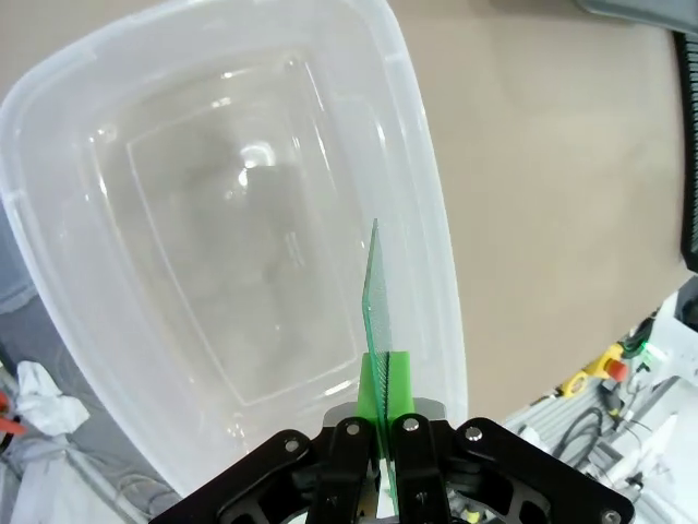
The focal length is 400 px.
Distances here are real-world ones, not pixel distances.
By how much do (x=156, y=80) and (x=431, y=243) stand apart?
0.694ft

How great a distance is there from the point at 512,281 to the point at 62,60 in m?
0.408

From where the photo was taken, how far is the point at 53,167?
0.716 ft

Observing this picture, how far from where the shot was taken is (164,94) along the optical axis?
9.08 inches

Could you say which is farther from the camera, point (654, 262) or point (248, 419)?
point (654, 262)

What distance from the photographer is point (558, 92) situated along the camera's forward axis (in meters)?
0.335

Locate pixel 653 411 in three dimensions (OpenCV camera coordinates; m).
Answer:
(0.979, 0.459, 0.941)

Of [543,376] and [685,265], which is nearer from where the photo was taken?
[543,376]

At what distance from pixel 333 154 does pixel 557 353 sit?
1.268ft

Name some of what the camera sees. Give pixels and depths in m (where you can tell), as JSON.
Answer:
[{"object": "box", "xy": [428, 207], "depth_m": 0.219}, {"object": "PCB", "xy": [373, 316]}]

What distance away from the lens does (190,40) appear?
0.225 m

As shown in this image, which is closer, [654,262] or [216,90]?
[216,90]

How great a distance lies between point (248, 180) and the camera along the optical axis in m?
0.270

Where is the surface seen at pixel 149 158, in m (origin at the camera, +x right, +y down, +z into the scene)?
(-0.137, -0.075, 0.242)

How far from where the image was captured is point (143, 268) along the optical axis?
264 millimetres

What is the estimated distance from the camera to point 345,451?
9.5cm

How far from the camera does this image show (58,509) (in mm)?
902

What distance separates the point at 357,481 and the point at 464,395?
0.679 feet
